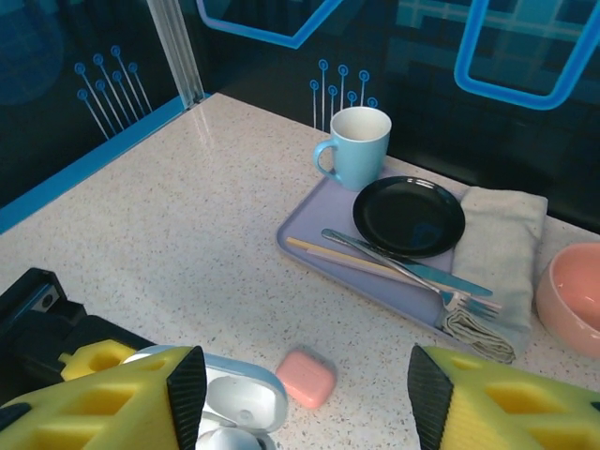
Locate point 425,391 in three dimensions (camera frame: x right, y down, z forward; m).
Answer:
(0.028, 0.037, 0.083)

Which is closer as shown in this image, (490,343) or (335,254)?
(490,343)

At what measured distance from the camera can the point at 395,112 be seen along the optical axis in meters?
0.57

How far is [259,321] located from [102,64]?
55.1cm

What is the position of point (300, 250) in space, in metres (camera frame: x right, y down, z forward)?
(-0.001, 0.030, 0.498)

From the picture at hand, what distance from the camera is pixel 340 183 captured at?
22.16 inches

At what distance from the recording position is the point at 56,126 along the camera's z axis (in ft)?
2.07

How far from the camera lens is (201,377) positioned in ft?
0.30

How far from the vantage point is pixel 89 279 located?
49.3cm

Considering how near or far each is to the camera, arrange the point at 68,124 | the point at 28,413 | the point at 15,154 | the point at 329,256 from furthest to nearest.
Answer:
the point at 68,124
the point at 15,154
the point at 329,256
the point at 28,413

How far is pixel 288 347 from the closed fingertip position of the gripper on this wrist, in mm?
339

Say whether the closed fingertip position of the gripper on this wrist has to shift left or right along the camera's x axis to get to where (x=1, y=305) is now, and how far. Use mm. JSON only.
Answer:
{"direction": "left", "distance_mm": 123}

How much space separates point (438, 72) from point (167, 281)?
1.497 ft

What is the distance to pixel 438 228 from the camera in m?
0.49

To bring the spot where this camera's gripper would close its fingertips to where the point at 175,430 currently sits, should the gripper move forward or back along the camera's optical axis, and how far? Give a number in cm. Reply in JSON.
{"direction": "back", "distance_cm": 1.8}

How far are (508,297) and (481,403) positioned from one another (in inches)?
16.11

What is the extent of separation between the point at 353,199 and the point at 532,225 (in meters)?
0.24

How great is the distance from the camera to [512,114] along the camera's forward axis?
468 mm

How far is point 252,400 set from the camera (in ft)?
0.41

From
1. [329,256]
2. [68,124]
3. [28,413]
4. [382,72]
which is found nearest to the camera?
[28,413]

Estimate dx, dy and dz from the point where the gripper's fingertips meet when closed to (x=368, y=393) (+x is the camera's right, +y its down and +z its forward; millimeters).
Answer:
(69, 136, 286)

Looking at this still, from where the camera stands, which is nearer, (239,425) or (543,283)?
(239,425)

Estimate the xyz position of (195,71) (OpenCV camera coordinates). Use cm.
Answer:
(-22.7, -33.7, 78.3)

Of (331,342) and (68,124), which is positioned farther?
(68,124)

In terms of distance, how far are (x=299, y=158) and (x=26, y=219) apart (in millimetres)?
448

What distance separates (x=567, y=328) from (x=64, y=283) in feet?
1.96

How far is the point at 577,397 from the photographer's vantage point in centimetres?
6.3
